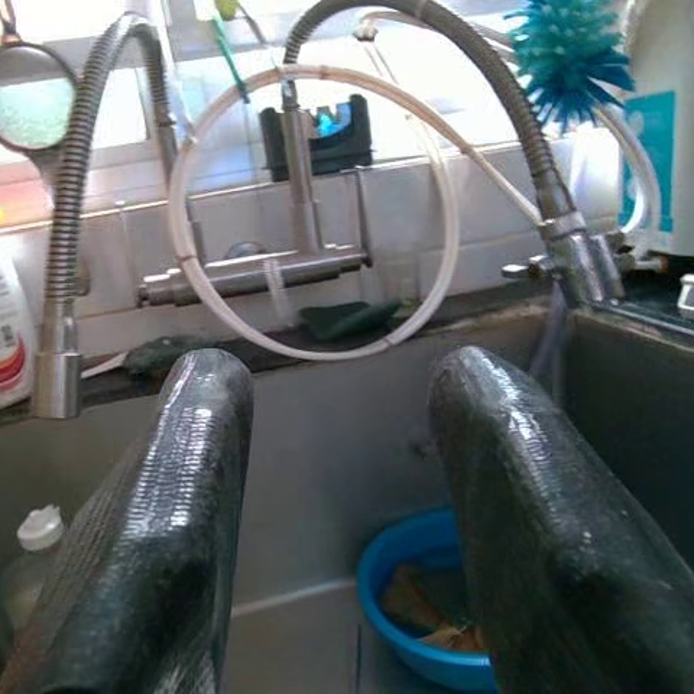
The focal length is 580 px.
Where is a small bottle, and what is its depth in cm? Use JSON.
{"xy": [42, 528], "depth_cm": 39.3}
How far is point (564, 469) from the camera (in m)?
0.07
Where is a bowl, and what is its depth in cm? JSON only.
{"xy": [421, 541], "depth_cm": 48.8}
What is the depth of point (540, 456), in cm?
6.7
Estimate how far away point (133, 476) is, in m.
0.07
